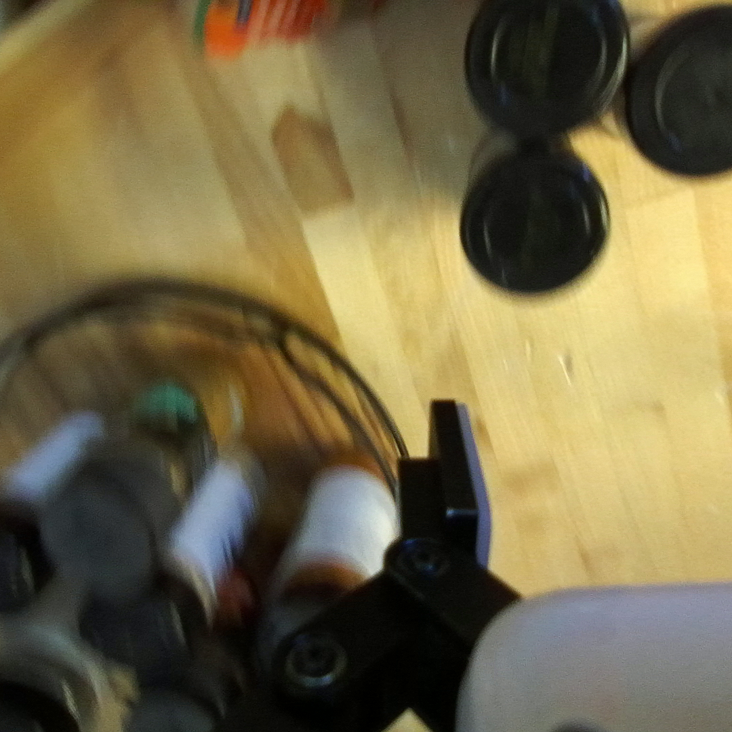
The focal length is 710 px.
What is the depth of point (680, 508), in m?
0.362
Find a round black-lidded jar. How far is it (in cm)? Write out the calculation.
Pixel: (547, 44)
Opposite edges: (465, 68), (625, 68)
Apparent span = 625 - 465 = 160 px
Real span ≈ 4.3 cm
Depth = focal length · real span / apparent span = 710 · 4.3 / 160 = 19.1 cm
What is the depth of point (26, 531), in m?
0.268
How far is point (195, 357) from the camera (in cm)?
33.0
